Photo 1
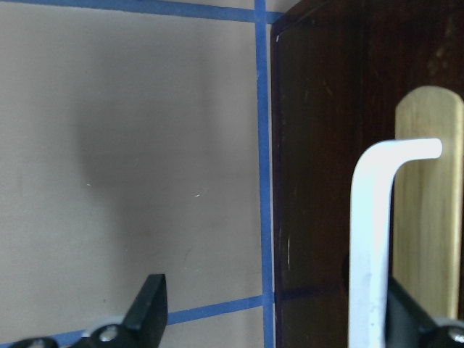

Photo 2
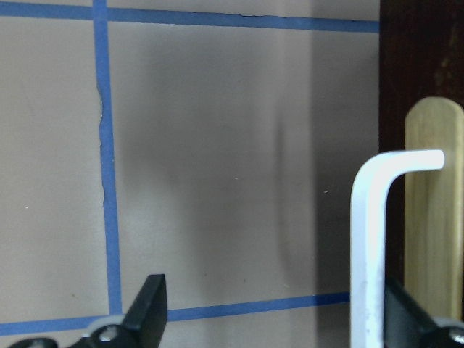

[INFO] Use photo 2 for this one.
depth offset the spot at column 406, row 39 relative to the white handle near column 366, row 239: 0.072 metres
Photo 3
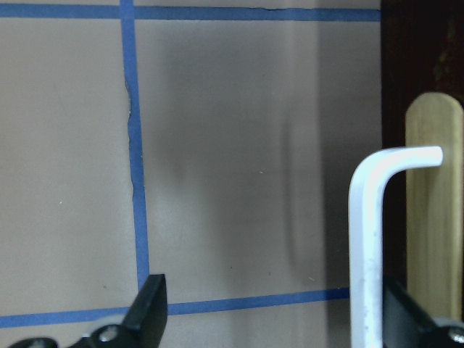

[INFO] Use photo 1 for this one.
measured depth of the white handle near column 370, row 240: 0.128 metres
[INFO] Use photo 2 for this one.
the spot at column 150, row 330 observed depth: 0.117 metres
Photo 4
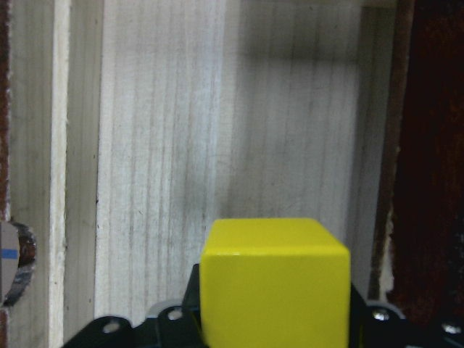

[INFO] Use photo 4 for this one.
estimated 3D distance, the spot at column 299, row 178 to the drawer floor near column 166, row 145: 0.086 metres
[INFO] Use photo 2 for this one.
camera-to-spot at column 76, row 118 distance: 0.258 metres
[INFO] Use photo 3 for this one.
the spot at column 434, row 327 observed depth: 0.103 metres
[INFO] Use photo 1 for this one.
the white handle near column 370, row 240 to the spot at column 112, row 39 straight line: 0.216 metres
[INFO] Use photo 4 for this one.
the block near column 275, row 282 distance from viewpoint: 0.116 metres
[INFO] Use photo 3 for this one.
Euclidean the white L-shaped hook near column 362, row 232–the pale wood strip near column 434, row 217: 0.044 metres
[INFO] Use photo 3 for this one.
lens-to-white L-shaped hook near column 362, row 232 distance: 0.135 metres
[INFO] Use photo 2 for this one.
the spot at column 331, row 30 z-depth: 0.290 metres
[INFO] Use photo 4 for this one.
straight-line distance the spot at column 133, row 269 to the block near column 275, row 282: 0.135 metres
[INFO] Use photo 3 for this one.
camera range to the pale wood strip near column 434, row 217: 0.154 metres
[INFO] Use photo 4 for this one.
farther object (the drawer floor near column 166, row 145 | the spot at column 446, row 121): The drawer floor near column 166, row 145
